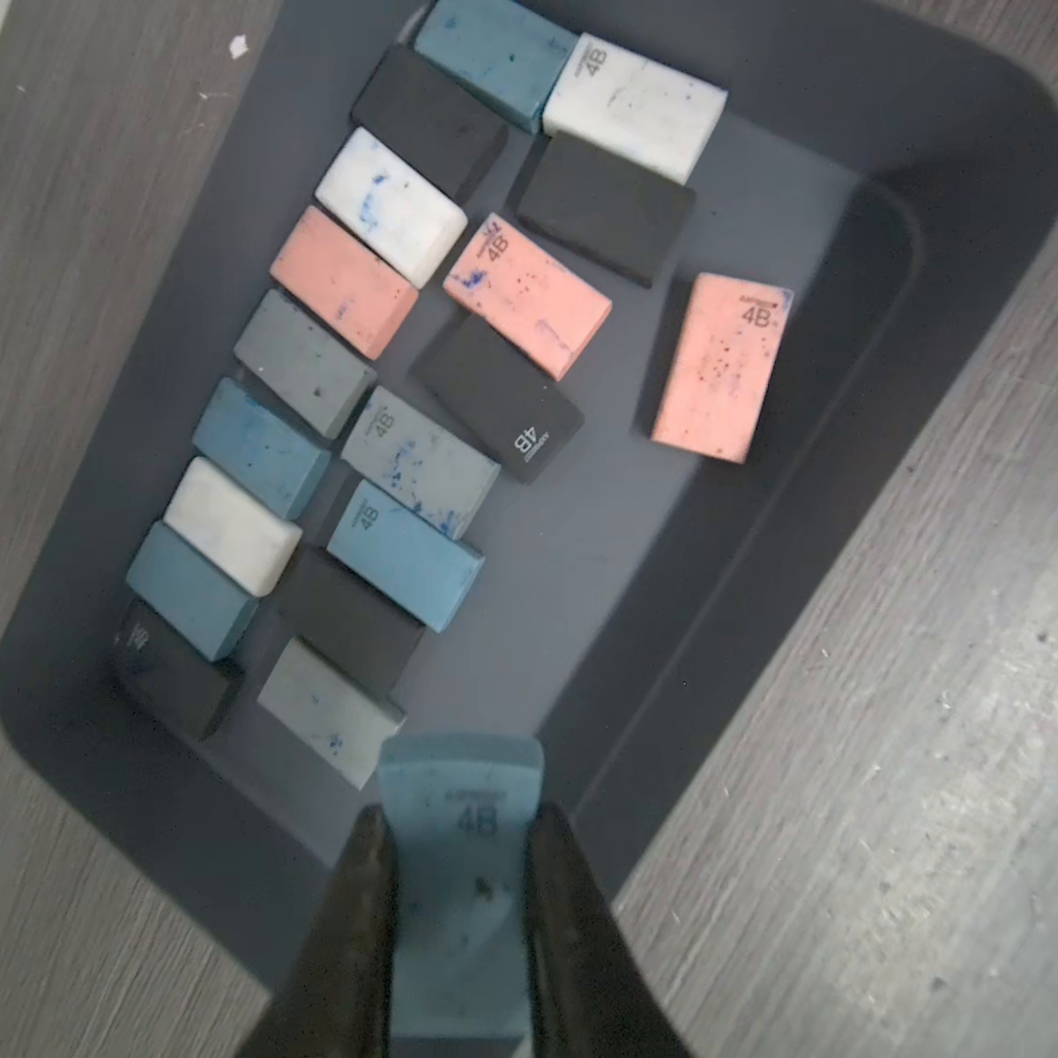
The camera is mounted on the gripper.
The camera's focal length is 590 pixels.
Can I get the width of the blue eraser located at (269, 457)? Looks like 2.5 cm.
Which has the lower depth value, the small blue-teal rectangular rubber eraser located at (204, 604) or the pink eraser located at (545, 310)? That would be the pink eraser.
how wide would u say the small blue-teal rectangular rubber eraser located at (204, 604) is Best guess: 2.5 cm.
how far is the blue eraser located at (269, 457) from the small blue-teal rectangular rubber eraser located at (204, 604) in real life Close to 5.2 cm.
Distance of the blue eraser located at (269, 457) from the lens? Close to 19.1 cm.
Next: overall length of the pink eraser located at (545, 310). around 4.5 cm
